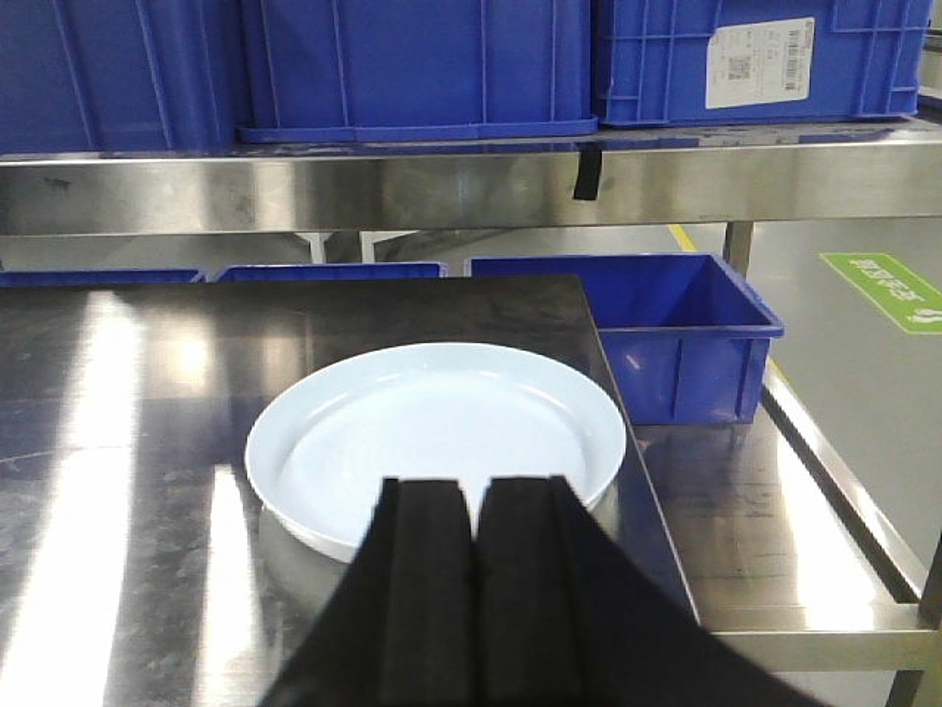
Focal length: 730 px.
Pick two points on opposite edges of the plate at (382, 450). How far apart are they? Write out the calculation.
Physical span: about 18.2 cm
Edge pixels: (251, 480), (610, 400)
Apparent span = sqrt((610 - 251)^2 + (480 - 400)^2) = 368 px
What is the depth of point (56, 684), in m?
0.26
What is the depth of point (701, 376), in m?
1.03
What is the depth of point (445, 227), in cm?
57.1
